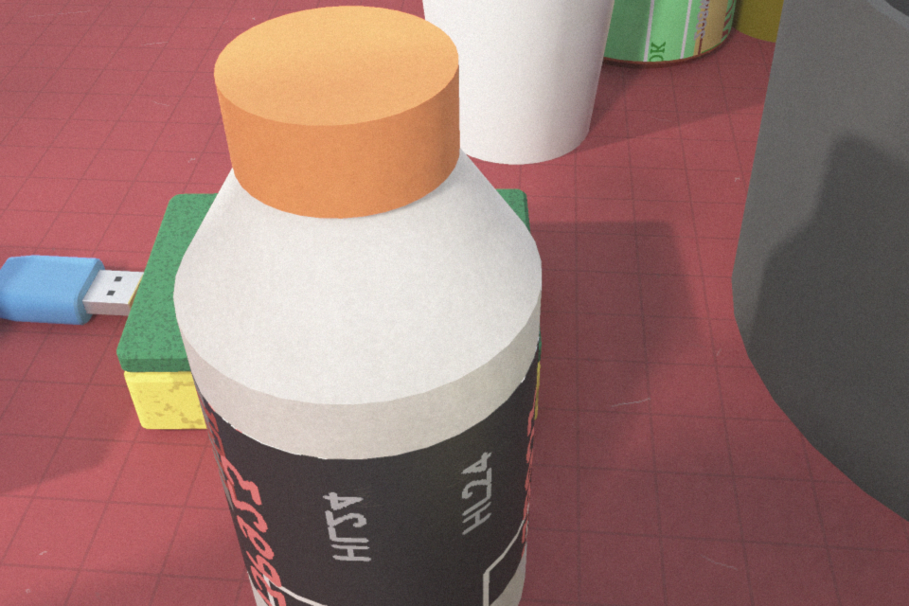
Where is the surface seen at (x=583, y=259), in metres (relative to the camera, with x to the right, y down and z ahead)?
(0.034, -0.011, 0.263)

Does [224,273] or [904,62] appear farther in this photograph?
[904,62]

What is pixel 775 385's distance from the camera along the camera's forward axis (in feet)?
0.73

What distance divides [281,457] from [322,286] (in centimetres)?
2.7

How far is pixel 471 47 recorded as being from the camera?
272 millimetres

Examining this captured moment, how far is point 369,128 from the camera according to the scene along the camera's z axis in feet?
0.37

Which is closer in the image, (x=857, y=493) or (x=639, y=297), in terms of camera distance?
(x=857, y=493)

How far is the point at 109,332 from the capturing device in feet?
0.81

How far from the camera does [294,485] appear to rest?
0.14 m

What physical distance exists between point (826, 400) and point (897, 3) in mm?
122

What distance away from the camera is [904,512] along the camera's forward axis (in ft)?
0.66

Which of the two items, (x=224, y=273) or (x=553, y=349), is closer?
(x=224, y=273)

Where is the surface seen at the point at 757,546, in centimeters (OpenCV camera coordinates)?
(6.0, 4.8, 19.6)

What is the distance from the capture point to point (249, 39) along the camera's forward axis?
0.414 ft

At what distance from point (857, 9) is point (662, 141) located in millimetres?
139

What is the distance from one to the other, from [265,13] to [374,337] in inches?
11.14

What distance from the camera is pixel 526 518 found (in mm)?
174

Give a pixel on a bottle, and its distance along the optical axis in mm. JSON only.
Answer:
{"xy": [363, 322], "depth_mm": 123}
